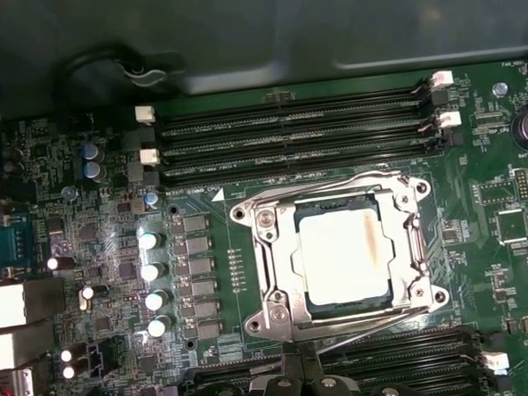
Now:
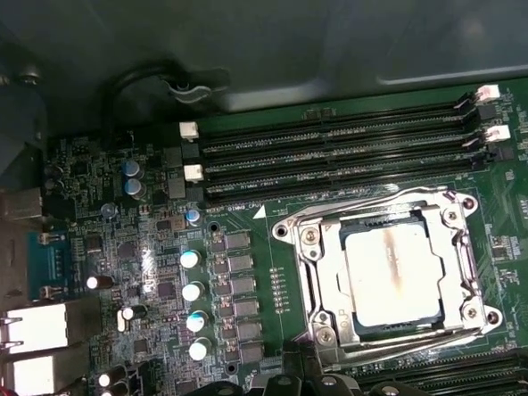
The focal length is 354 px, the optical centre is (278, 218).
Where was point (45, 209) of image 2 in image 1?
[3, 192]
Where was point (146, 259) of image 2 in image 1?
[107, 241]
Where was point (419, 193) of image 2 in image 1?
[374, 178]
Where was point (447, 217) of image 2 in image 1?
[399, 201]
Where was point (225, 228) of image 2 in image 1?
[184, 211]
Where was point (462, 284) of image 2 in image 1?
[411, 266]
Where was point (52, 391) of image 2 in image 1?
[12, 366]
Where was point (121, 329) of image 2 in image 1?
[83, 308]
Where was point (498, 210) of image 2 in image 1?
[450, 194]
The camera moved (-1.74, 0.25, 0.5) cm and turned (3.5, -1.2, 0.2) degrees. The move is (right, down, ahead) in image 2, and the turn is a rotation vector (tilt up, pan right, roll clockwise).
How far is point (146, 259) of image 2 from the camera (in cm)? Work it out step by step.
In image 1: (107, 241)
Lens distortion: small
With the camera's turn undone = (107, 241) rotated by (-3.5, 1.2, -0.2) degrees = (115, 263)
Parallax in x = 115 - 146 = -31 px
Pixels from centre = 115 - 278 = -163 px
Depth = (focal length · move right - pixels from centre · move ahead) / parallax = (354 · (-1.74) - (-163) · 0.5) / (-31) = (-615.96 - (-81.5)) / (-31) = -534.46 / (-31) = 17.2 cm
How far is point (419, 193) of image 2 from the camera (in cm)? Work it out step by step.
In image 1: (374, 178)
Lens distortion: small
With the camera's turn undone = (374, 178) rotated by (-3.5, 1.2, -0.2) degrees = (381, 199)
Parallax in x = 381 - 419 = -38 px
Pixels from centre = 381 - 278 = 103 px
Depth = (focal length · move right - pixels from centre · move ahead) / parallax = (354 · (-1.74) - 103 · 0.5) / (-38) = (-615.96 - 51.5) / (-38) = -667.46 / (-38) = 17.6 cm
